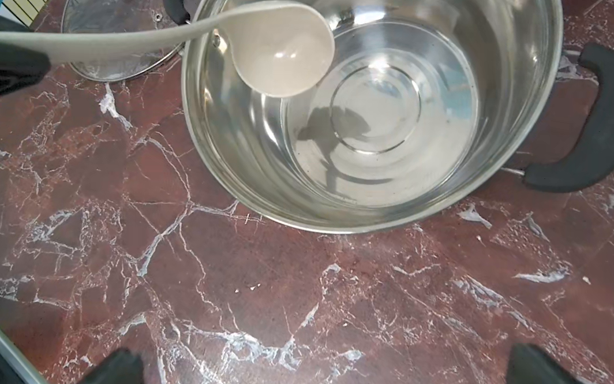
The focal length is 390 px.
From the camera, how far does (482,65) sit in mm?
310

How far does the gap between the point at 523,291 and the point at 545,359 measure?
0.783 feet

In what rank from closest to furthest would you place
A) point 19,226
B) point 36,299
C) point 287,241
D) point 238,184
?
point 238,184 < point 287,241 < point 36,299 < point 19,226

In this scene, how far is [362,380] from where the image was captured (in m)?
0.32

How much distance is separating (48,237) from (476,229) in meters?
0.45

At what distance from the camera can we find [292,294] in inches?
13.83

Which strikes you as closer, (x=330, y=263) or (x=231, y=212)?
(x=330, y=263)

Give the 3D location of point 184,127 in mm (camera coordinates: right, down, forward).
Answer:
(-135, -69, 431)

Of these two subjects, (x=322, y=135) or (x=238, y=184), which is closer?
(x=238, y=184)

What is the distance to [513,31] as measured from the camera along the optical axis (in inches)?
10.08

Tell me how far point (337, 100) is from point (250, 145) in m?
0.10

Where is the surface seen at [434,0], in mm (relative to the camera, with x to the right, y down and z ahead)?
(112, -156, 319)

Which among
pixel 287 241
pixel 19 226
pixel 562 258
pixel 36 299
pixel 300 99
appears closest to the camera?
pixel 562 258

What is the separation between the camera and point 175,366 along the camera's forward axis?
0.37 meters

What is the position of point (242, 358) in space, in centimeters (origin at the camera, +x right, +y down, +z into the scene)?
(-5.4, 13.0, 35.3)

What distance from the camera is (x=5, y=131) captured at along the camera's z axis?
0.52 meters

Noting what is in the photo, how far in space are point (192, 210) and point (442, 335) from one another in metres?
0.25

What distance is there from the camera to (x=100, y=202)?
17.41 inches

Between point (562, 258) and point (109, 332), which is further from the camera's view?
point (109, 332)

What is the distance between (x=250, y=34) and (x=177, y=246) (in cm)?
20.9

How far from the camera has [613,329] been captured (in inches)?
10.80

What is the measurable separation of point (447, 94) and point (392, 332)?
195 millimetres

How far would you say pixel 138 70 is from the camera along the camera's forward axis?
18.46 inches
